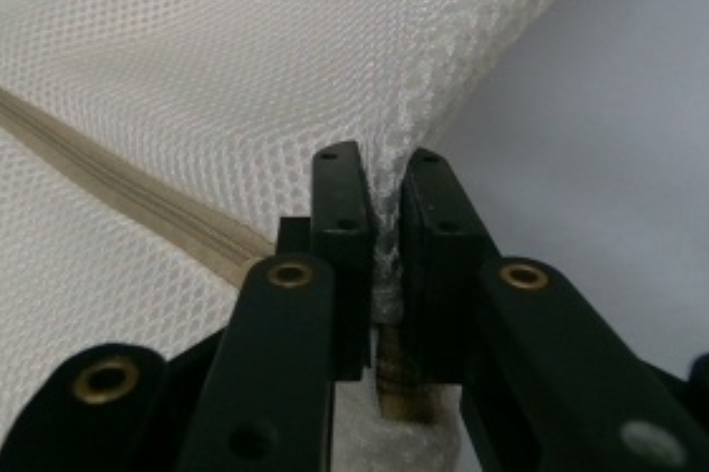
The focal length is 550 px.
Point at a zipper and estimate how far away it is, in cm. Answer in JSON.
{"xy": [215, 238], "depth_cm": 16.1}
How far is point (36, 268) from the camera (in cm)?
18.2
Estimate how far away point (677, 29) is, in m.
0.156
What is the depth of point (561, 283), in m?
0.070
